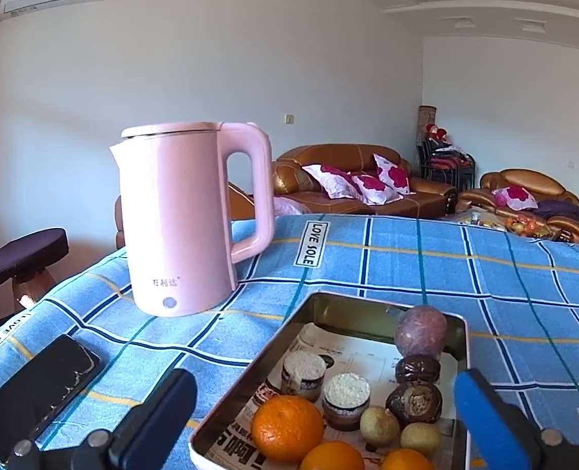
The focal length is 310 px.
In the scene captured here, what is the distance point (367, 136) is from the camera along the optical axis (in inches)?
136.37

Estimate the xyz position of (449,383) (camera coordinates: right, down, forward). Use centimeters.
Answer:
(13.2, 12.1, 21.3)

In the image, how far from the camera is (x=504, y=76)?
10.111 feet

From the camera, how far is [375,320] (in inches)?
10.69

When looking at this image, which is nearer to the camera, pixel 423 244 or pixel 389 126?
pixel 423 244

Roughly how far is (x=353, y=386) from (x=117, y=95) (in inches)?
89.83

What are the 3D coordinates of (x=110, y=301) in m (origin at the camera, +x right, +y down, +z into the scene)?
(-0.233, 0.075, 0.349)

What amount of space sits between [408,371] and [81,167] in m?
2.210

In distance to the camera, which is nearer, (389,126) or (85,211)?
(85,211)

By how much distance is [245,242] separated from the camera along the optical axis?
386 mm

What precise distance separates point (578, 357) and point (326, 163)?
2.647m

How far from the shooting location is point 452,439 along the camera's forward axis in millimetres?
160

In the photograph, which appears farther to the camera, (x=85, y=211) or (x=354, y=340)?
(x=85, y=211)

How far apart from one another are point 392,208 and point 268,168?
2284 mm

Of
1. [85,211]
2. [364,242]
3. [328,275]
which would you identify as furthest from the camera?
[85,211]

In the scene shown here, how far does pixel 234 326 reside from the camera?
1.021 feet

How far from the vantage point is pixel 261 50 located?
237.6cm

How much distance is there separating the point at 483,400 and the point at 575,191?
4.418m

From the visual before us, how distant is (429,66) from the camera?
387.5 cm

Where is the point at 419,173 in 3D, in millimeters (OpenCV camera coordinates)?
(1777, -899, 4027)

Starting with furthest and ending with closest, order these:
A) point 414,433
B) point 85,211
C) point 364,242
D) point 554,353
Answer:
point 85,211
point 364,242
point 554,353
point 414,433

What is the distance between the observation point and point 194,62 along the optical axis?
2.057m

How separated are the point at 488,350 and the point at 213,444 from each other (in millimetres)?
267
